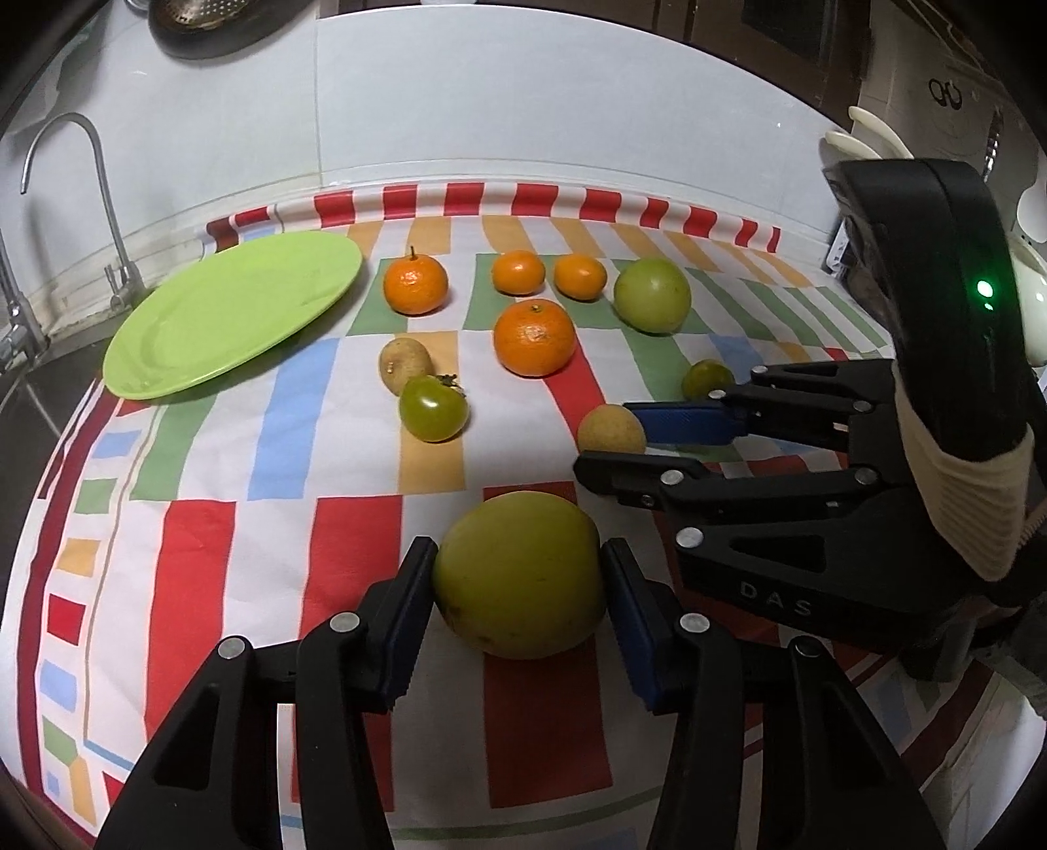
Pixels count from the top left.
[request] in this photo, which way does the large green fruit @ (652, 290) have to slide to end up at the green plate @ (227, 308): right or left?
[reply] Left
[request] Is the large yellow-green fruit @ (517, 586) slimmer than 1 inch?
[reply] No
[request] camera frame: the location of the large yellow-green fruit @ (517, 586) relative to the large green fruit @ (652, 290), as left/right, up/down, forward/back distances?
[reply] Left: 3.1 inches / down: 4.9 inches / back: 5.0 inches
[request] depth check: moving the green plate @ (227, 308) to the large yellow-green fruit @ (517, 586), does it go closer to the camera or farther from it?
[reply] Closer
